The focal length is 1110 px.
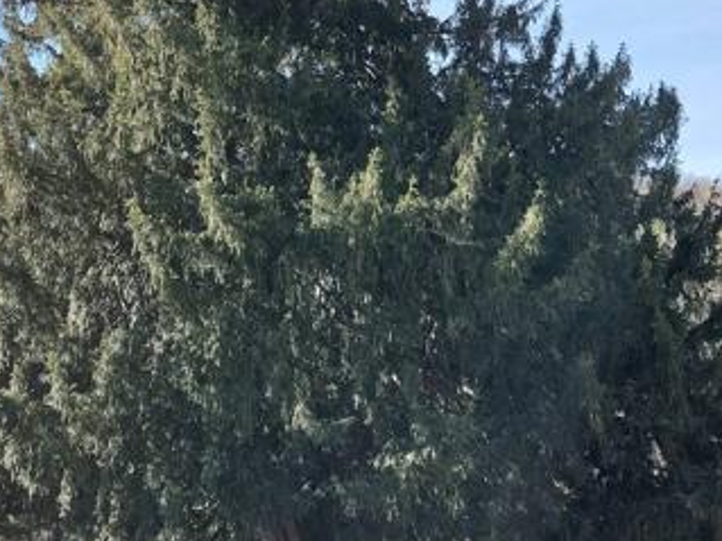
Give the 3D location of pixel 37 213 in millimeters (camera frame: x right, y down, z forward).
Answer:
(-3333, -587, 11116)

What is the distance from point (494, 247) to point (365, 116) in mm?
2346

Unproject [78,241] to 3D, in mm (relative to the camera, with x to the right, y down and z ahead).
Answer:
(-2874, -302, 11012)

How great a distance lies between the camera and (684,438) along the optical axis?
12.8 metres

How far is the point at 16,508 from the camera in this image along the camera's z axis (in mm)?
11330

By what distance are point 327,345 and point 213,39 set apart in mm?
3226

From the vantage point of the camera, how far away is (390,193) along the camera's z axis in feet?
35.6

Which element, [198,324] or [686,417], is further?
[686,417]

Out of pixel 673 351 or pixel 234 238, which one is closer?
pixel 234 238

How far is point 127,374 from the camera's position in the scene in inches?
401

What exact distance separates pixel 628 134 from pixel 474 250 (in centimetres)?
255

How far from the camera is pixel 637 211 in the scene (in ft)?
42.3

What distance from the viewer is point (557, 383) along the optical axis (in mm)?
10966

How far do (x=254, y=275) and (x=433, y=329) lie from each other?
1.83 metres

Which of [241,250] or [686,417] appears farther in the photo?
[686,417]

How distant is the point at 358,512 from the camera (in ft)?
34.0

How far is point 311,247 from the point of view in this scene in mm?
10237

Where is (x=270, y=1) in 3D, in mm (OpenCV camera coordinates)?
(-1037, -3076, 12602)

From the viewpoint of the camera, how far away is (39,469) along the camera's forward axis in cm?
1030

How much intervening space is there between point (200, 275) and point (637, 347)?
16.9 feet

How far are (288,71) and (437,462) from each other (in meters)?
4.68
